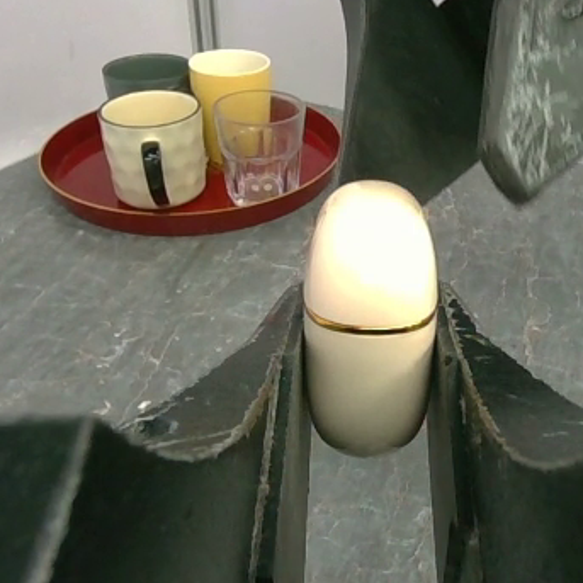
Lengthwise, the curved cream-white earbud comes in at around 4.7 cm.
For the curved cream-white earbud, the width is 2.1 cm.
